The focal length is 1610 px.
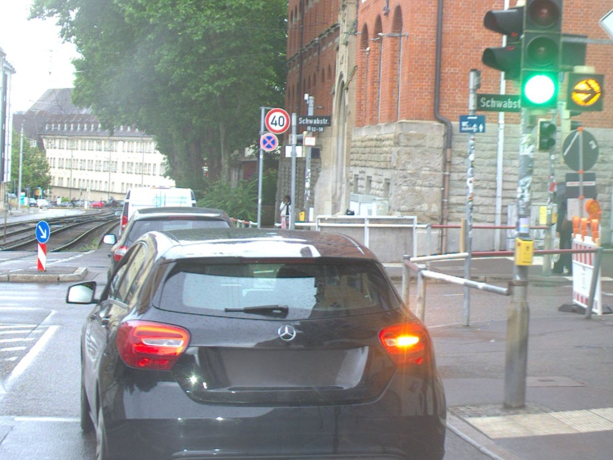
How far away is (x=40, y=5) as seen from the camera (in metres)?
74.4

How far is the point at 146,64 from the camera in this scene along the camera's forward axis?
7680 centimetres

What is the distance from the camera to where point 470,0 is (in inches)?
1485

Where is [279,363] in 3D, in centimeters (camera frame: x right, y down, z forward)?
(-13, 61, 746)

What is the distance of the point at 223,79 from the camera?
6080 cm

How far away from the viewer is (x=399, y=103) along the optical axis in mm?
41548

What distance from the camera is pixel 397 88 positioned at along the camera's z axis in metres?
41.8

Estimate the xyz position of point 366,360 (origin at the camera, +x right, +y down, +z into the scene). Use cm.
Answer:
(28, 61, 759)

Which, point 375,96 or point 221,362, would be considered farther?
point 375,96

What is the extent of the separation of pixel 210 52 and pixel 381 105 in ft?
45.8

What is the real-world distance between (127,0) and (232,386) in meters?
58.7

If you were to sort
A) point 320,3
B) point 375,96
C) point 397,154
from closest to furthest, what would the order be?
point 397,154, point 375,96, point 320,3

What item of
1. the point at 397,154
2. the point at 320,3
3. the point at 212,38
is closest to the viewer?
the point at 397,154

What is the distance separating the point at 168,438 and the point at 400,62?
1376 inches

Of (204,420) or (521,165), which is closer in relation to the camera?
(204,420)

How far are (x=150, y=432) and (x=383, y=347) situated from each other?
3.81 ft

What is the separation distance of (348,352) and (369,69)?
134 feet

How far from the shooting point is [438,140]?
1484 inches

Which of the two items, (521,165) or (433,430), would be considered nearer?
(433,430)

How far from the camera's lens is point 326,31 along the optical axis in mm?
76602

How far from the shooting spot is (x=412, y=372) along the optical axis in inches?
303

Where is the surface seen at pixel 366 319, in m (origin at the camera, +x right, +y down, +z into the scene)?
(0.28, 0.42, 7.66)

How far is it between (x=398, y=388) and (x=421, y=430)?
0.22m
